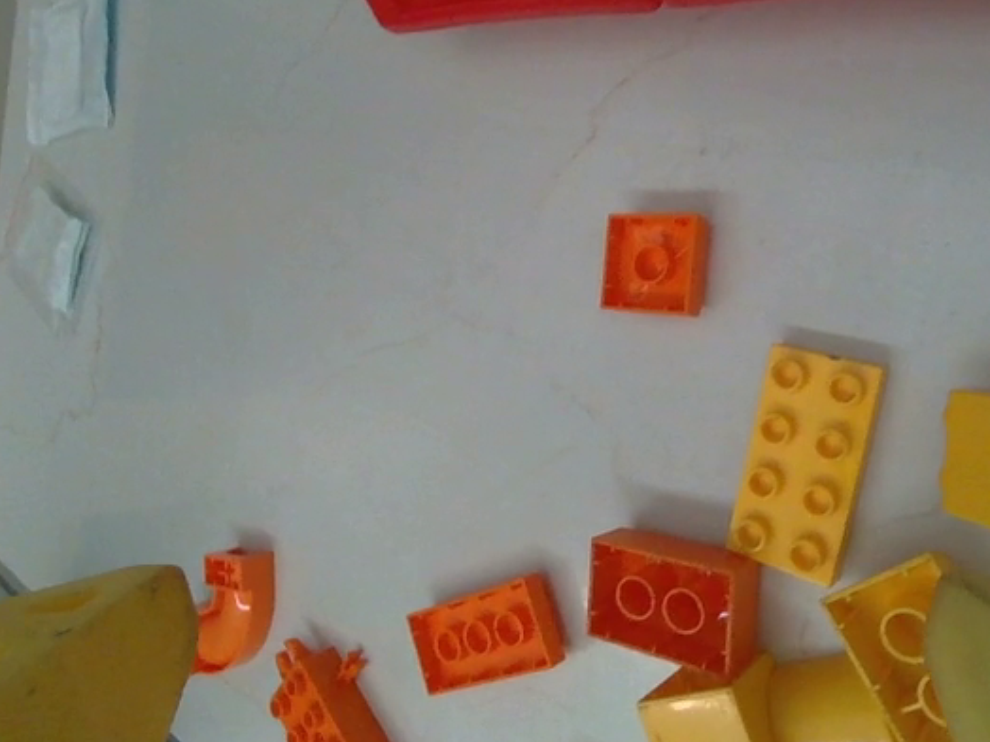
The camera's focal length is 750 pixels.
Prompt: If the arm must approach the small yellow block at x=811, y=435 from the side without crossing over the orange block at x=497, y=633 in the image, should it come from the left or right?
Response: right

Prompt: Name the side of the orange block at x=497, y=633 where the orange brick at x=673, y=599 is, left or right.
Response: right

